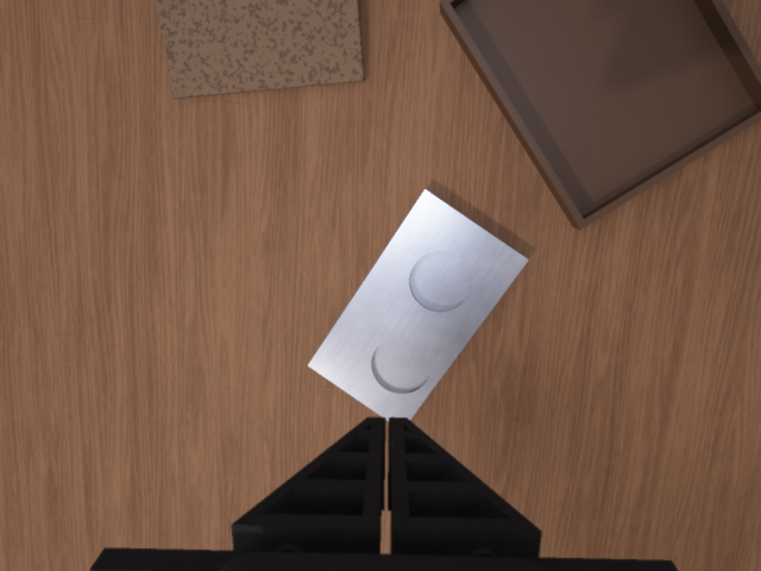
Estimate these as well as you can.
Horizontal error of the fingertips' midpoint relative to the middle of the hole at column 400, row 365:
40 mm
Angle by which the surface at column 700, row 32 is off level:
0°
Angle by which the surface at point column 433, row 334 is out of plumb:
90°
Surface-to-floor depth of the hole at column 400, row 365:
4 mm
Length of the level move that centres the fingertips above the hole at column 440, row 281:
22 mm
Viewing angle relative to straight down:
12°
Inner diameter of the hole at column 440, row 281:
39 mm
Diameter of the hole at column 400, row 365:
39 mm
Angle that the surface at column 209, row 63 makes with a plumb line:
81°
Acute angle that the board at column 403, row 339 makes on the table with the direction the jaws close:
57°
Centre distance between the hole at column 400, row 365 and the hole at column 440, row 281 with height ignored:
62 mm
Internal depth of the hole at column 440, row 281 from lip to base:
5 mm
